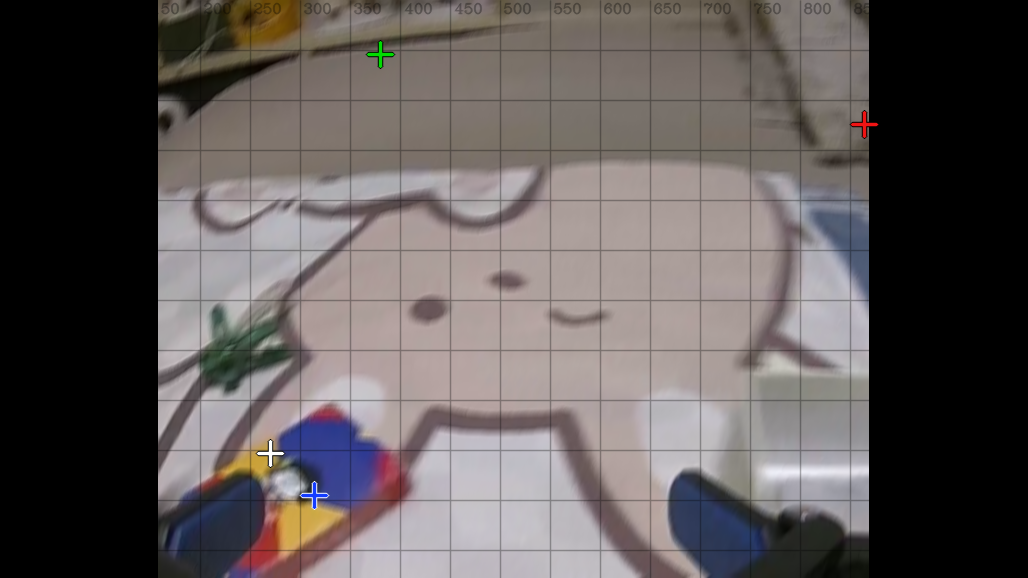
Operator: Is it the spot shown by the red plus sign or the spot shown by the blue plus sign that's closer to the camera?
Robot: the spot shown by the blue plus sign
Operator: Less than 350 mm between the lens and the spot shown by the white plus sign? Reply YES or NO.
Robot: YES
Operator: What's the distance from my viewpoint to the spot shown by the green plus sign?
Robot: 879 mm
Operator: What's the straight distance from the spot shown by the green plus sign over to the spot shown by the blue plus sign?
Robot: 781 mm
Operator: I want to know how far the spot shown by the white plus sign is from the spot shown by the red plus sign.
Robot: 588 mm
